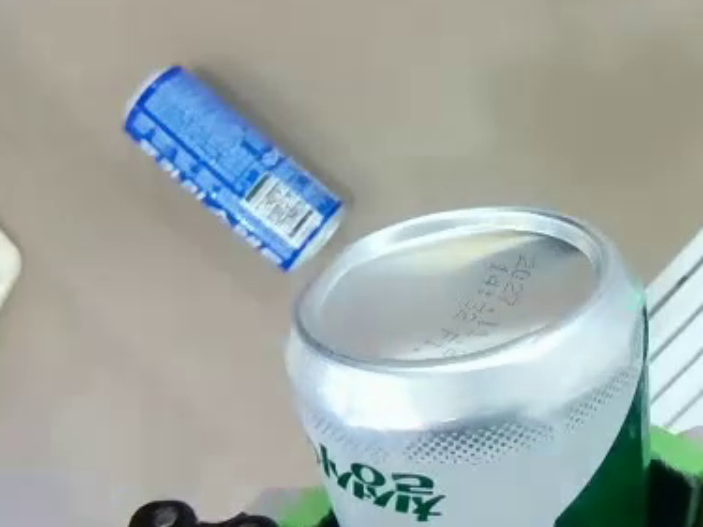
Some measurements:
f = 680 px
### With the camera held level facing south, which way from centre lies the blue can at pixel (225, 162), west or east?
east

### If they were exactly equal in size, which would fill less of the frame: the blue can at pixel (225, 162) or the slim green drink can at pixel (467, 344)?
the blue can

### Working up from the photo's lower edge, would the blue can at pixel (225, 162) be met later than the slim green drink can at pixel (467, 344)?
yes

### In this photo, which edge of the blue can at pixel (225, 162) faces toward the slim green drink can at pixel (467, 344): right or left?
right

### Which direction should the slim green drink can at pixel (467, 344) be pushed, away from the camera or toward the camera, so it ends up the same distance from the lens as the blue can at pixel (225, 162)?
away from the camera

